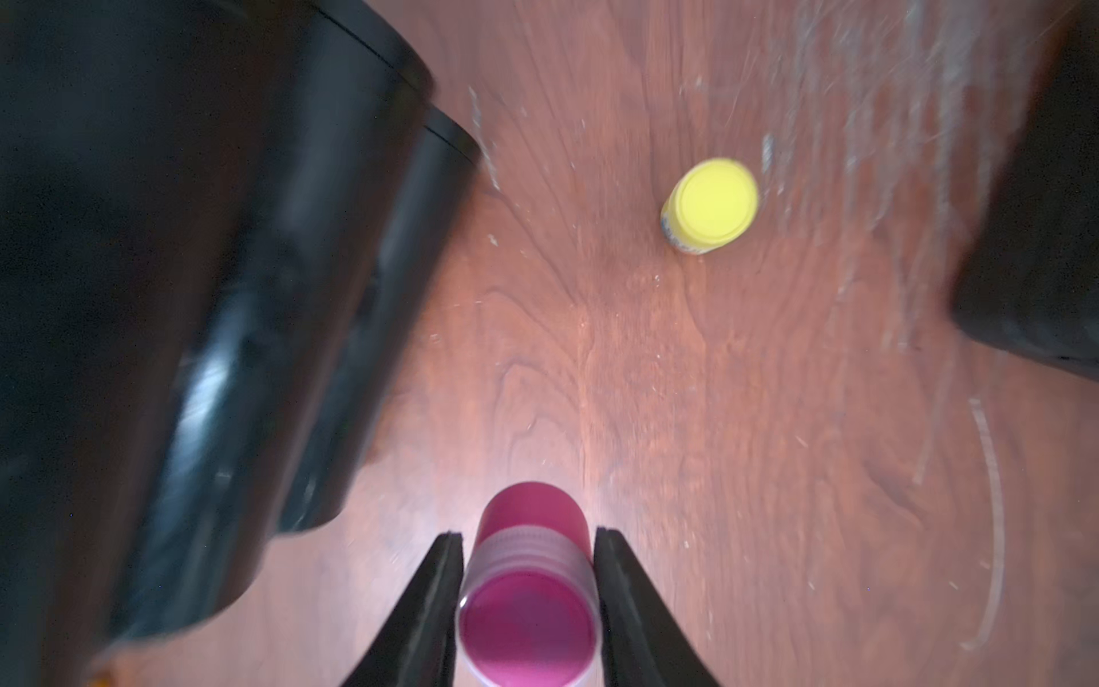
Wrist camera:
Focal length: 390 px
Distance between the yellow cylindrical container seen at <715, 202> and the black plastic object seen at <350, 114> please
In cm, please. 13.9 cm.
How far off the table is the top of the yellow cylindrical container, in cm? 3.3 cm.
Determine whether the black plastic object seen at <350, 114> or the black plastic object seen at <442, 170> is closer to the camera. The black plastic object seen at <350, 114>.
